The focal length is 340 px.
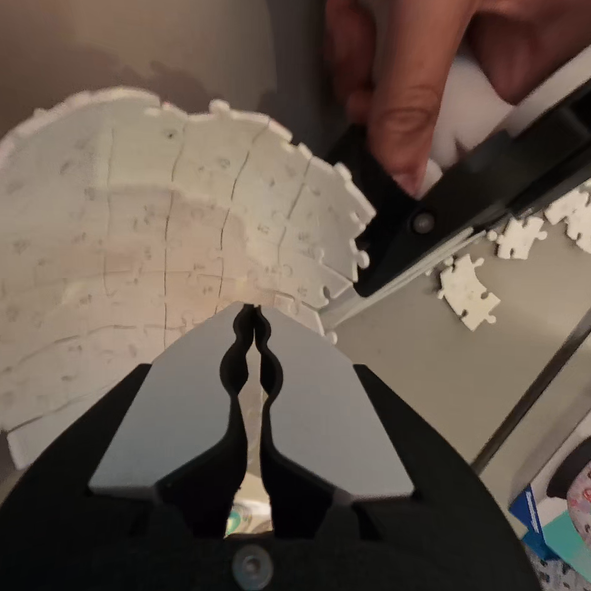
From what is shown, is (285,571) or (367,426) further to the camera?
(367,426)

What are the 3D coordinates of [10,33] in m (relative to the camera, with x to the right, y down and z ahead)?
(-0.105, -0.094, 0.123)

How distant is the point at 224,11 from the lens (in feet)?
0.49

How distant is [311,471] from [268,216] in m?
0.10

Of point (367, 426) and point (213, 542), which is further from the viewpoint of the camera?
point (367, 426)

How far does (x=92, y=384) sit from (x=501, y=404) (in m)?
0.32

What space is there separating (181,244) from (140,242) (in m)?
0.02

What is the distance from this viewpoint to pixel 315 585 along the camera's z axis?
43 millimetres

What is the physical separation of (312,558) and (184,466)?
29mm

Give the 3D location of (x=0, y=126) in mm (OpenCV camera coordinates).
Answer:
(-116, -65, 126)

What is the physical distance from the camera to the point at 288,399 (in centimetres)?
8.1

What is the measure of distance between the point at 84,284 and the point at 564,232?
31.3 cm

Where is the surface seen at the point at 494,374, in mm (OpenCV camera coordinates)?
(160, 68, 291)

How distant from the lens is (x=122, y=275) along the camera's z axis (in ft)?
0.47

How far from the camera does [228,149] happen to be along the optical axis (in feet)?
0.37

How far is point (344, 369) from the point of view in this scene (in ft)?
0.31

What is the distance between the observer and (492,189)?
3.96 inches

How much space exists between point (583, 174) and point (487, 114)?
35 mm

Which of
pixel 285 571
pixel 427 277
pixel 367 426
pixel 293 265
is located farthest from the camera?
pixel 427 277

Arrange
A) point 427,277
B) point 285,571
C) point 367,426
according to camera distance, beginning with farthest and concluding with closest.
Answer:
point 427,277 > point 367,426 > point 285,571

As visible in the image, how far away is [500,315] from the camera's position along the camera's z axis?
27.3 cm

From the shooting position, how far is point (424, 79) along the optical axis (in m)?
0.11
